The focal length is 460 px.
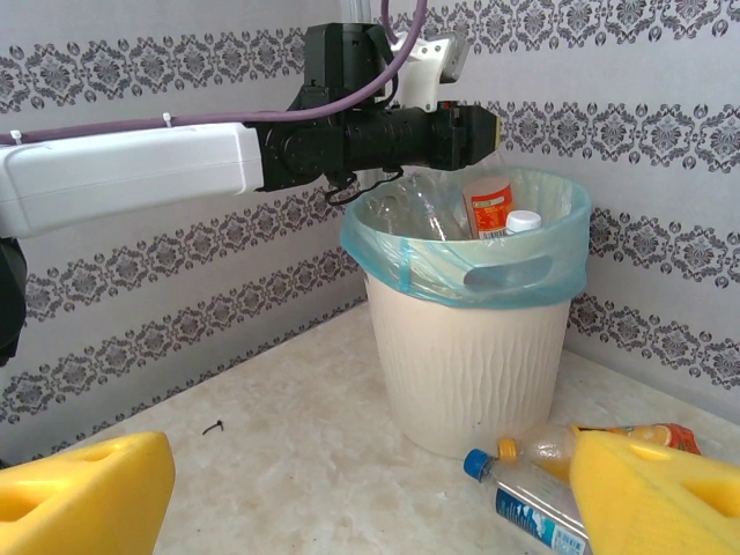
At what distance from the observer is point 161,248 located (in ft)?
2.330

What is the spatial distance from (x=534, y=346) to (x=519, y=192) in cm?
21.9

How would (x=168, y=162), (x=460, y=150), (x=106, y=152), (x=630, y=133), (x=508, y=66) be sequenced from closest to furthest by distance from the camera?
(x=106, y=152) < (x=168, y=162) < (x=460, y=150) < (x=630, y=133) < (x=508, y=66)

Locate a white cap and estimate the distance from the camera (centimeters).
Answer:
(524,220), 42.4 centimeters

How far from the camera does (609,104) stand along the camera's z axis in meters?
0.557

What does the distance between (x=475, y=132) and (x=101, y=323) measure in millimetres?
601

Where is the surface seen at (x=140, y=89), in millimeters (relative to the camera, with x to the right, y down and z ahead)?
(-320, -269, 628)

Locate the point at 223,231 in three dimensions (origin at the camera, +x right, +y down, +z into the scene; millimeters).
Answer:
(-249, -86, 771)

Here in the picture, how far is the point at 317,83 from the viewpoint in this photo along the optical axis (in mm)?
394

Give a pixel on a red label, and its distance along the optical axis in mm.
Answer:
(491, 206), 516 mm

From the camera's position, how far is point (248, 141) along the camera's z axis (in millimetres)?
349

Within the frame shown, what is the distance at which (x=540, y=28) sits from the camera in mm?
588

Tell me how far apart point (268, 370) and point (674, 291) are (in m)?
0.604

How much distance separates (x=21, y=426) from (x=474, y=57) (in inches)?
33.80

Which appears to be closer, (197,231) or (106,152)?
(106,152)

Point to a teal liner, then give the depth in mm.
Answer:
[470, 278], 419 mm

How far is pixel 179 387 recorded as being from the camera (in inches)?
31.51

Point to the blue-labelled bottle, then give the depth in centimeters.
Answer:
(525, 503), 44.5 centimeters

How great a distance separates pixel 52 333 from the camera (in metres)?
0.646

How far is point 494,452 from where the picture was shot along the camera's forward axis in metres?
0.543

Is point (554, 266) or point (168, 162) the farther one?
point (554, 266)
